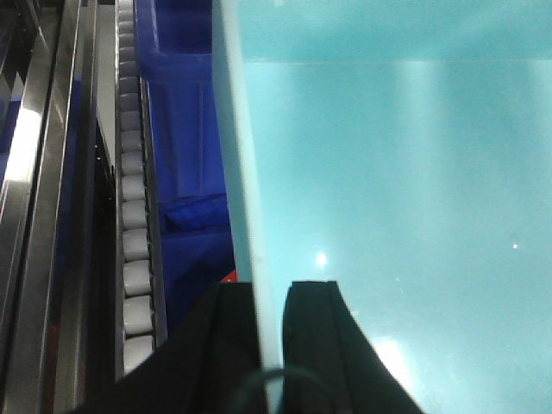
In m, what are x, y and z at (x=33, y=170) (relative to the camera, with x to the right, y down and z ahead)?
(-0.229, -0.017, 0.423)

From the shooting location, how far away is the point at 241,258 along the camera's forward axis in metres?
0.14

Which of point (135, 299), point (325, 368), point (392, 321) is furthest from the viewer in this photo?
point (135, 299)

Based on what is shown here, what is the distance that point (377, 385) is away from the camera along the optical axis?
69 millimetres

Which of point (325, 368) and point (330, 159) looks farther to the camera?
point (330, 159)

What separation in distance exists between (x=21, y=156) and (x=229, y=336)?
0.42m

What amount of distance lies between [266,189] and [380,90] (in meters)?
0.08

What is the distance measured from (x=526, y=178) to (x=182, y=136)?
13.08 inches

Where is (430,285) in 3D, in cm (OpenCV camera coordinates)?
(8.0, 4.7, 20.8)

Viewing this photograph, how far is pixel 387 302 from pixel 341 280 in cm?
2.4

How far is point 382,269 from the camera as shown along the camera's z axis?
206 mm

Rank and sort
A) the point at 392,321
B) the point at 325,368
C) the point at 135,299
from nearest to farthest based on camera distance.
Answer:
1. the point at 325,368
2. the point at 392,321
3. the point at 135,299

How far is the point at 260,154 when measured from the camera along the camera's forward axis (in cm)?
21.8

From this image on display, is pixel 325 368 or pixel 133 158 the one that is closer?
pixel 325 368

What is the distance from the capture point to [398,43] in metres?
0.23

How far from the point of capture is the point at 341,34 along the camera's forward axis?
215 millimetres

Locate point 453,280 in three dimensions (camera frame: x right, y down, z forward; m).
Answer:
(0.092, 0.046, 0.211)

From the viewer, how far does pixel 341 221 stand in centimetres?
20.9

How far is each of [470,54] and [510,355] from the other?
161 mm

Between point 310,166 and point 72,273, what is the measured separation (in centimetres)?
27.9

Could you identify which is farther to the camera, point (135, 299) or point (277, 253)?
point (135, 299)

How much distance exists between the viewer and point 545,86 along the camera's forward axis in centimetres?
24.6

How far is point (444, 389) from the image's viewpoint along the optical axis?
19.3 cm
